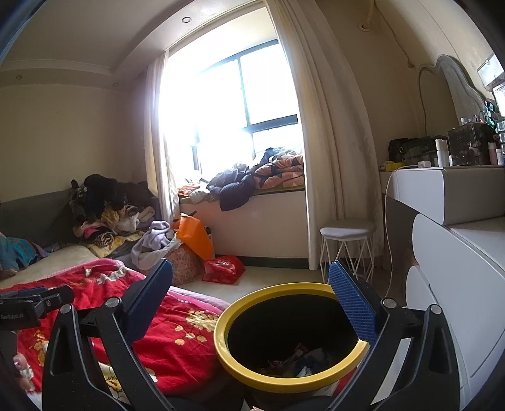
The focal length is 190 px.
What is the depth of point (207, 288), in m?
1.44
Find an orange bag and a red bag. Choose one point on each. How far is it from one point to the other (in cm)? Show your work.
Orange bag: at (192, 233), depth ≈ 159.5 cm
Red bag: at (227, 268), depth ≈ 153.4 cm
Gap in the image plane ≈ 41.7 cm
Depth gap = 159.5 - 153.4 = 6.1 cm
Straight-line distance = sqrt(gap in the image plane^2 + depth gap^2) = sqrt(41.7^2 + 6.1^2) = 42.1 cm
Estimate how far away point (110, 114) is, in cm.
209.5
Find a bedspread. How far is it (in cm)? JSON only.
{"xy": [176, 350], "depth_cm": 24.5}
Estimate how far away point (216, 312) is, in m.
0.39
